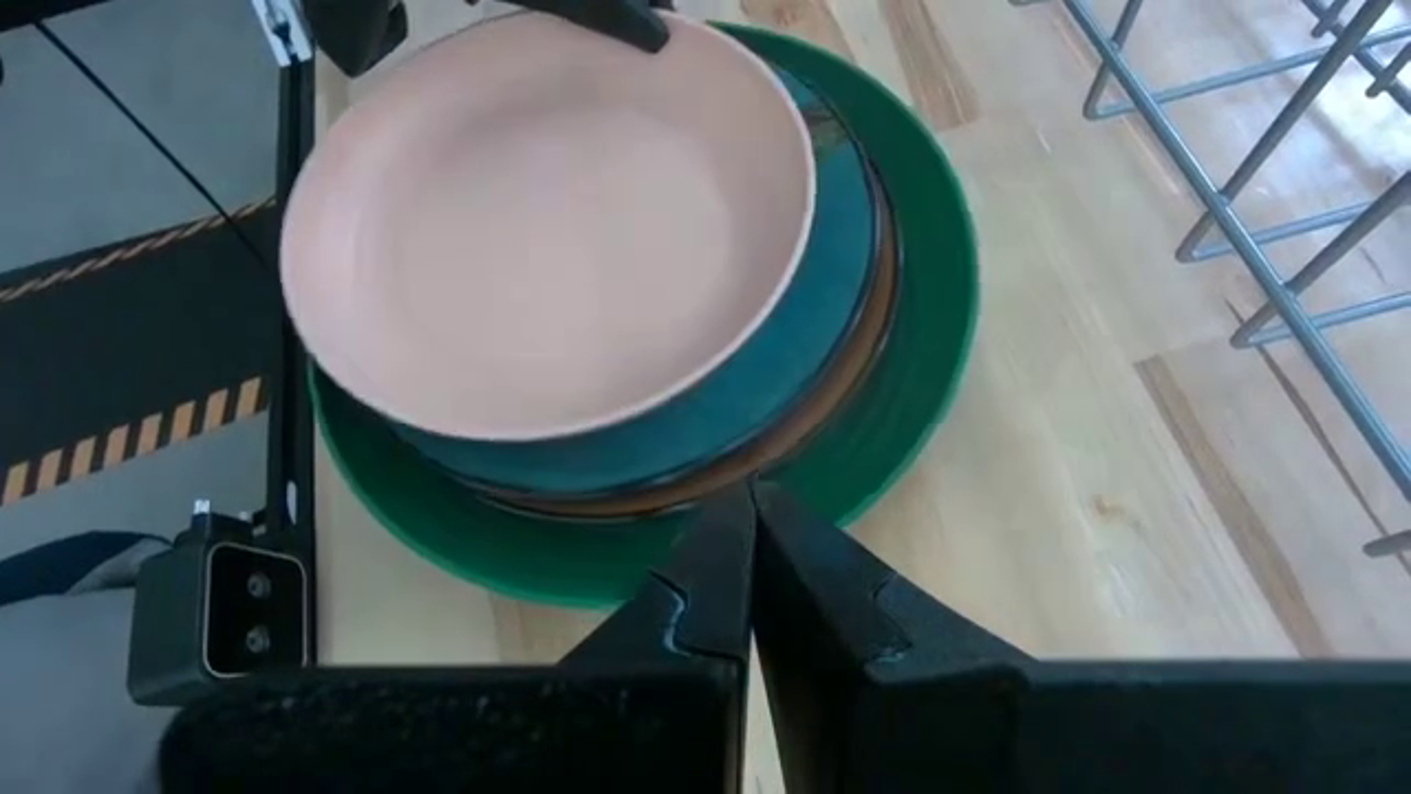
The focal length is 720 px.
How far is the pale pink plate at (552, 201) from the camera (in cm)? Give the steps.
Real span: about 19.2 cm
Opposite edges: (285, 223), (806, 231)
Span in pixels = sqrt((806 - 285)^2 + (231 - 223)^2) = 521 px
Depth = focal length * real span / span in pixels = 720 * 19.2 / 521 = 26.5 cm
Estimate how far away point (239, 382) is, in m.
1.301
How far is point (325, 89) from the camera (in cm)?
38.6
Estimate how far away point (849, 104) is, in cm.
28.5
